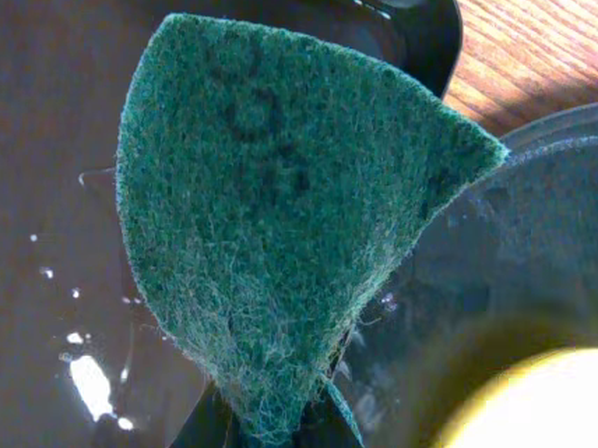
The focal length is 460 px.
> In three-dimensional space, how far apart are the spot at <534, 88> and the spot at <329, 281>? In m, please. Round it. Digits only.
0.22
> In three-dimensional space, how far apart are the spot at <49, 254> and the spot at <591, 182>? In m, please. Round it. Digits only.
0.27
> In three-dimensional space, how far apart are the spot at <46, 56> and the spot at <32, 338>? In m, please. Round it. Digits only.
0.12
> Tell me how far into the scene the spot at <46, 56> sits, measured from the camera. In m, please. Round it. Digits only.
0.18
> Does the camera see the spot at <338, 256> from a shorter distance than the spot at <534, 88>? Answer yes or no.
Yes.
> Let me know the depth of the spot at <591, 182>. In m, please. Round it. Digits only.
0.25
